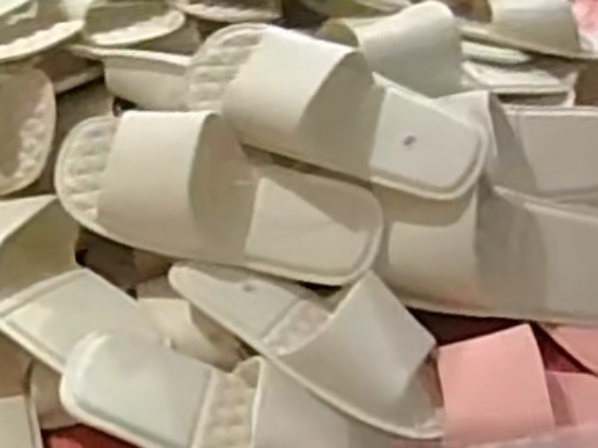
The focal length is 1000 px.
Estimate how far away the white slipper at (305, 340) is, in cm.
72.0
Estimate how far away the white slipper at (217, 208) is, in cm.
75.9
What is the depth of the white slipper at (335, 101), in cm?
76.4
